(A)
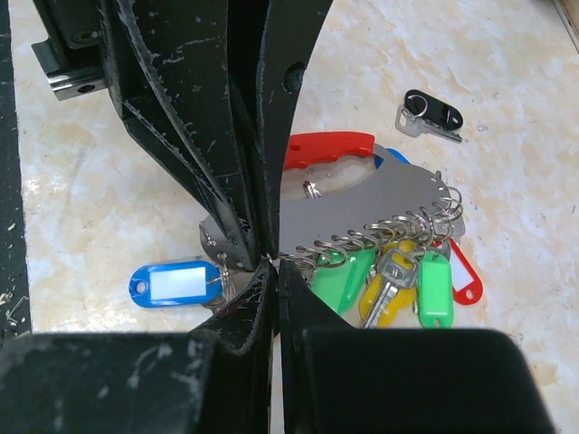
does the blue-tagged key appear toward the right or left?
Left.

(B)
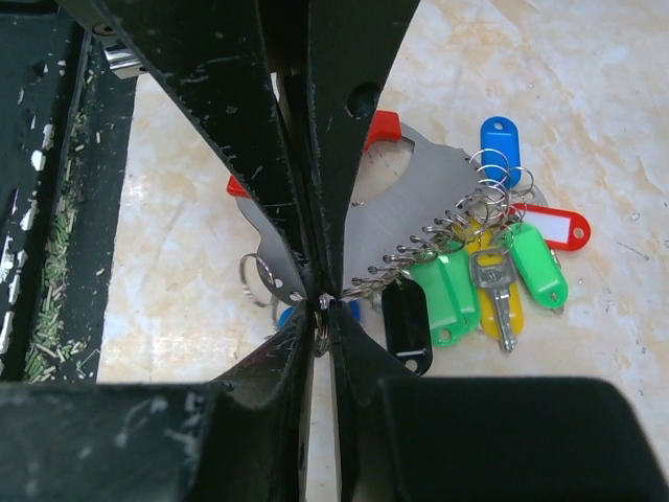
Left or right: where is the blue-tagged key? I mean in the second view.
Right.

